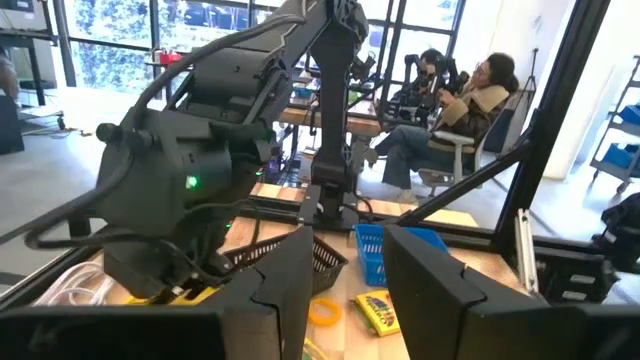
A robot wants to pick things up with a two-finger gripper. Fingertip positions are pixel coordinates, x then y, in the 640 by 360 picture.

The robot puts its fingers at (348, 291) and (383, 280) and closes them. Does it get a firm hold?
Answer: No

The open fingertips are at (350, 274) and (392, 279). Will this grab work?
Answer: Yes

